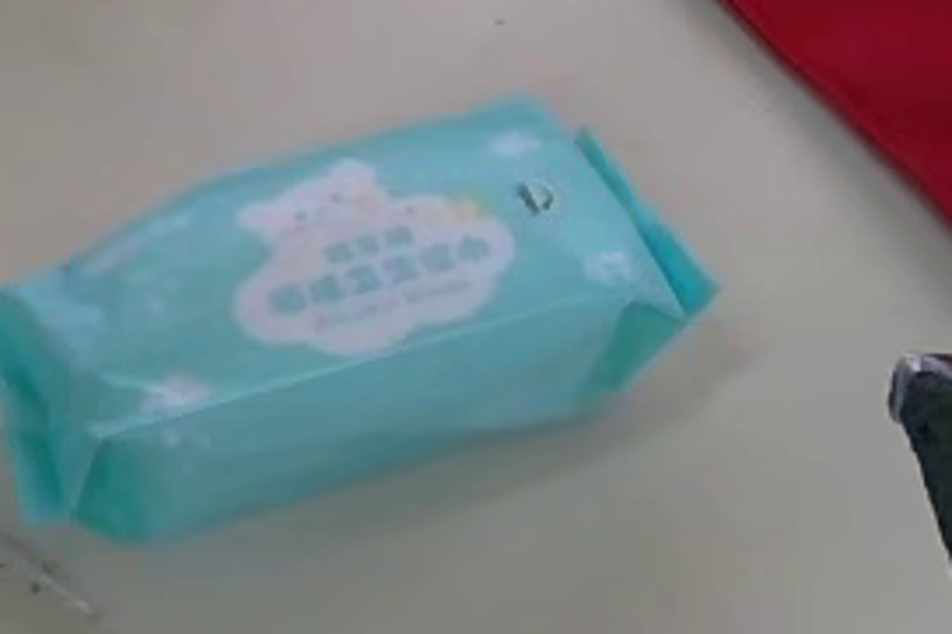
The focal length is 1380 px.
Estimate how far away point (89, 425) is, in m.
0.191
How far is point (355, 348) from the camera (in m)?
0.195
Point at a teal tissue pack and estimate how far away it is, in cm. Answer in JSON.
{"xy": [351, 309], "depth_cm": 19.6}
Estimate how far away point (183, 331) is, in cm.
19.4
